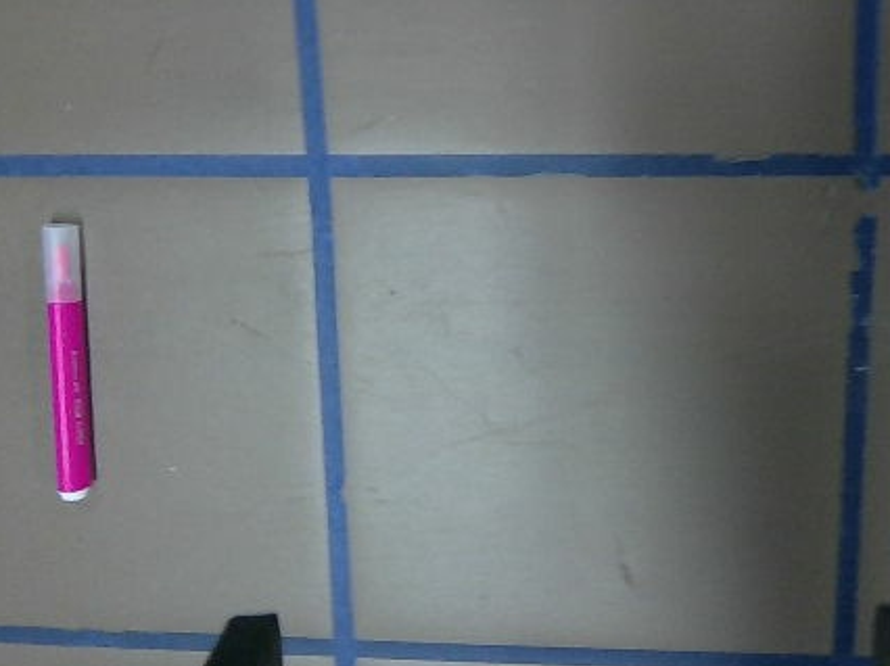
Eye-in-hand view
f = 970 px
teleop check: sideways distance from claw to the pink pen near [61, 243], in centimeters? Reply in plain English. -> To be in line with the pink pen near [61, 243], the fingertips should slide 21.5 cm to the left.
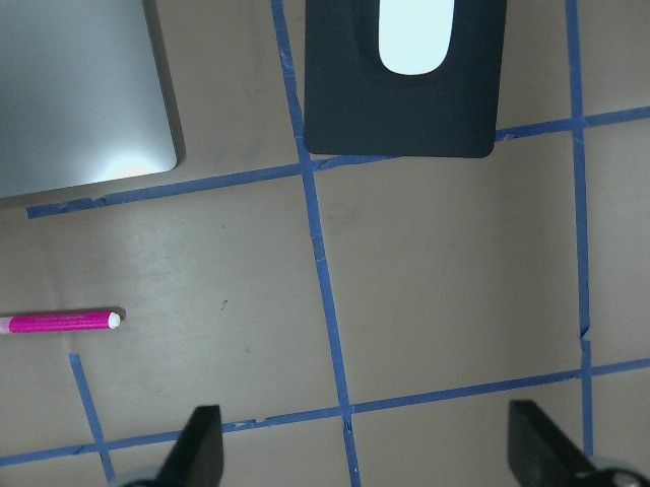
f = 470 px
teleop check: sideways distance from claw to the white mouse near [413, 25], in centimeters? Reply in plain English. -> To be in line with the white mouse near [413, 25], the fingertips should slide 5.7 cm to the right.
